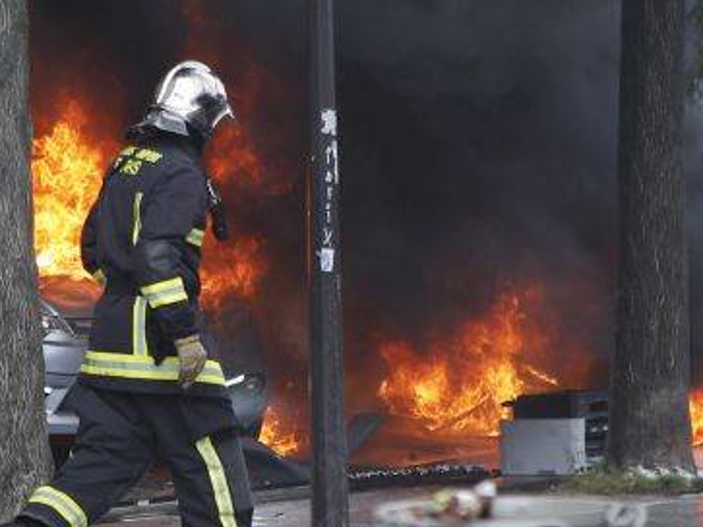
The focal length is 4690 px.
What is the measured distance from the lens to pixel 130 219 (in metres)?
15.8

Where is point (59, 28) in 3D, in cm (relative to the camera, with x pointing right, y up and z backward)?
(-214, 172, -3427)

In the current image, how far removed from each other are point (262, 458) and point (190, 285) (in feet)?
30.2

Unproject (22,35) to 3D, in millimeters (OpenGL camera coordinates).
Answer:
(-1205, 833, -17132)

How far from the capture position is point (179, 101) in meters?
16.0

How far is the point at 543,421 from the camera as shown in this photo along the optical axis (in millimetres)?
25644

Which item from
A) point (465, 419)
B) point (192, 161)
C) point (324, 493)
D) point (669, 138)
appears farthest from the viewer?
point (465, 419)

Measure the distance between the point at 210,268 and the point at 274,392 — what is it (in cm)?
120

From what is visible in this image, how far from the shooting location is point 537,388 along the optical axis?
3333 centimetres

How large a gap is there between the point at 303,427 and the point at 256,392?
395 cm

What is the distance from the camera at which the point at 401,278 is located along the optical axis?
3470 cm

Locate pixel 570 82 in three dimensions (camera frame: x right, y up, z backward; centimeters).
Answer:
(168, 139, -3607)

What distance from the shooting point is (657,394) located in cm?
2372

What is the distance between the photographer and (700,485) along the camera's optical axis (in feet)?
76.6

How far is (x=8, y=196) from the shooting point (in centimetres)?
1697

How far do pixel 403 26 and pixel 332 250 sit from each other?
14.9m

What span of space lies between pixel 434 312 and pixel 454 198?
1747 millimetres

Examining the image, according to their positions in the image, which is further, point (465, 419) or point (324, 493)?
point (465, 419)

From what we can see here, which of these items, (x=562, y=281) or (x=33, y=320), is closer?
(x=33, y=320)

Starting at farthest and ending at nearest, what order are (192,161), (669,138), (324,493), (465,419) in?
(465,419)
(669,138)
(324,493)
(192,161)

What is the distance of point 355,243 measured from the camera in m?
34.8

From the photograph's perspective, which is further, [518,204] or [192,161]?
[518,204]

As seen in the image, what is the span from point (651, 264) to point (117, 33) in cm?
1127
